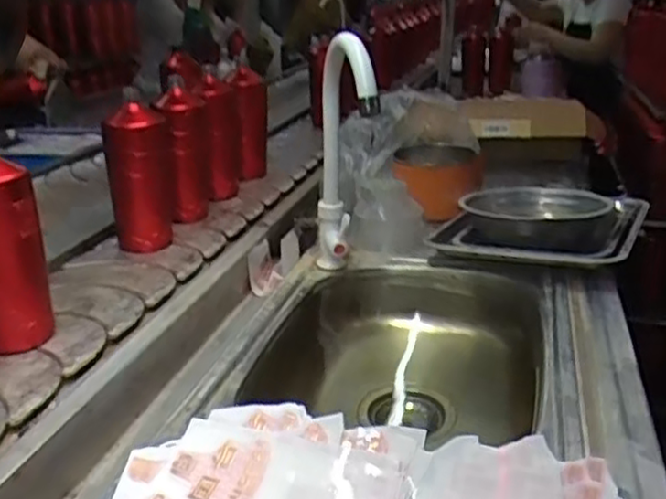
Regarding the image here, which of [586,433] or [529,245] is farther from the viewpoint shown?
[529,245]

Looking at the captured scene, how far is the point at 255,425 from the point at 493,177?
88.6cm

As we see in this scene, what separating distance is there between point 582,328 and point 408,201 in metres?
0.318

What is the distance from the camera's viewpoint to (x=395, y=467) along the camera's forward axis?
1.774ft

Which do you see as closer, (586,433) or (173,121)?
(586,433)

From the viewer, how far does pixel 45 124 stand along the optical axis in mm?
1780

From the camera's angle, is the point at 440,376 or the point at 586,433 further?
the point at 440,376

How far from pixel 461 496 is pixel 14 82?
1.666 metres

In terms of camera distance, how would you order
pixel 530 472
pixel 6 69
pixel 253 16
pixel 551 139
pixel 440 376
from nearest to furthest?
pixel 530 472 < pixel 440 376 < pixel 551 139 < pixel 6 69 < pixel 253 16

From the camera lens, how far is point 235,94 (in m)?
1.208

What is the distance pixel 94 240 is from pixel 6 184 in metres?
0.317

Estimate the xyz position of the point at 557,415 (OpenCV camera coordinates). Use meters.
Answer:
(0.203, 0.150, 0.632)

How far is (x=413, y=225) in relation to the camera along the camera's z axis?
103.1 centimetres

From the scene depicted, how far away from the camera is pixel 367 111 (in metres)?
0.767

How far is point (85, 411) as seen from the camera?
599 mm

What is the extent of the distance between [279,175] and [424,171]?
1.061 ft

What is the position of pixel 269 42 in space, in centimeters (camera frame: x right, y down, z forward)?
(-22.3, -72.5, 244.8)

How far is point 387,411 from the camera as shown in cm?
76.1

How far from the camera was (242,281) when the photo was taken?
38.22 inches

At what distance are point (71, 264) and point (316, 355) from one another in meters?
0.354

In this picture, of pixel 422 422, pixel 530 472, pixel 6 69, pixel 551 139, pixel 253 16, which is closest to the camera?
pixel 530 472

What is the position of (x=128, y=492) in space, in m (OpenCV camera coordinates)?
(-0.155, 0.184, 0.528)

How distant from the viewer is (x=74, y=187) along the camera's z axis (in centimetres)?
133.2
